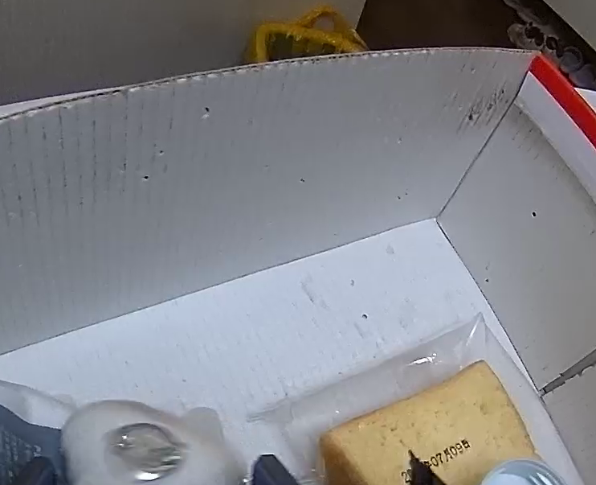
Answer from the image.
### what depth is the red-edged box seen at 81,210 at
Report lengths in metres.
0.161

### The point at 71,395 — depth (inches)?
7.7

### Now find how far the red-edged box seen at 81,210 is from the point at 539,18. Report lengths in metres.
2.529

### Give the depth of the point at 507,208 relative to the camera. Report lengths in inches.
10.2

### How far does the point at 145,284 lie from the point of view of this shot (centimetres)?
21.0

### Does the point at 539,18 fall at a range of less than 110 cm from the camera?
no

